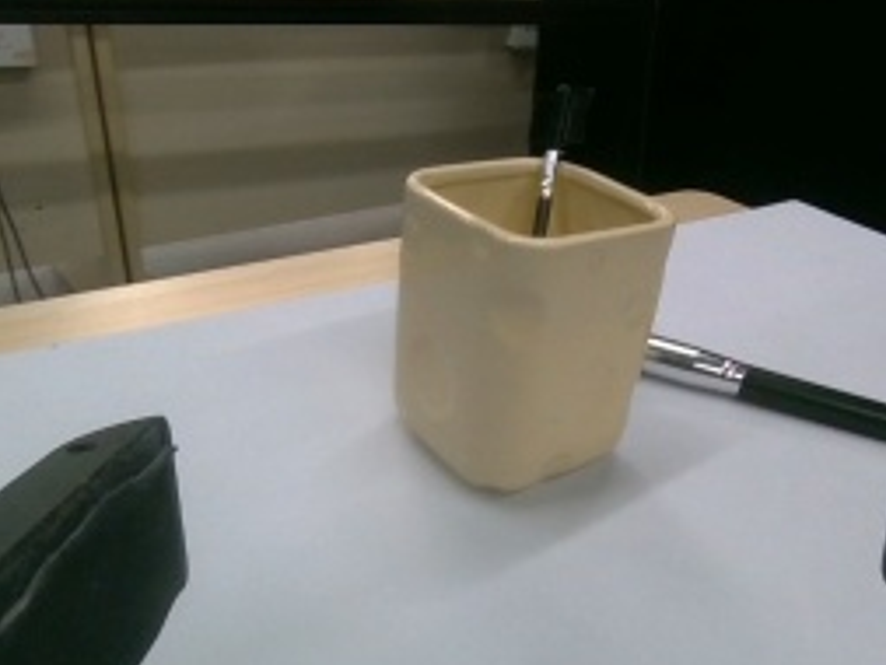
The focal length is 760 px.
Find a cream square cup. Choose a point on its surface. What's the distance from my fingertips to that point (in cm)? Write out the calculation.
Where the fingertips would meet: at (525, 445), depth ~ 11.4 cm
Cream square cup: at (530, 320), depth ~ 25.1 cm
Ahead = object depth - fingertip depth = 25.1 - 11.4 = 13.7 cm
Right of the fingertips ~ 1.3 cm
Down from the fingertips ~ -3.2 cm
Distance = sqrt(ahead**2 + right**2 + down**2) = sqrt(13.7**2 + 1.3**2 + (-3.2)**2) = 14.1 cm
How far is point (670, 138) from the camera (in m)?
1.426
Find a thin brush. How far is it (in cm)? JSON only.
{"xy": [551, 173], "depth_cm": 30.9}
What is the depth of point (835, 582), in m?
0.278
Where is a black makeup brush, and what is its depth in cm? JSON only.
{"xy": [772, 386], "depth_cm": 36.7}
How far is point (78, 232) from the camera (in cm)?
136.4
